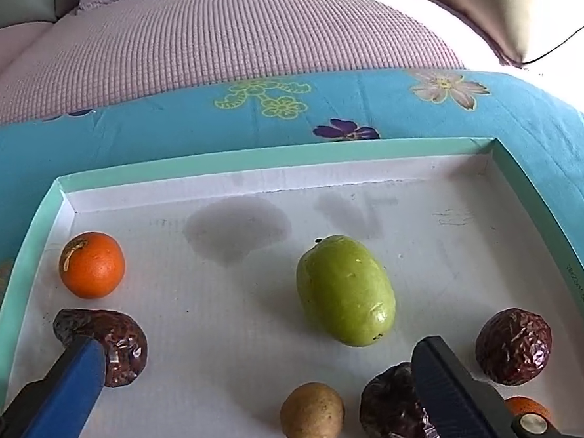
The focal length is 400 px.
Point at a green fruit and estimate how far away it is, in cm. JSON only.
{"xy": [346, 294], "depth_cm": 16.0}
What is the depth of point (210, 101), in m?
0.333
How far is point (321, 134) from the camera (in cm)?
29.0
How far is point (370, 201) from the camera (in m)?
0.239
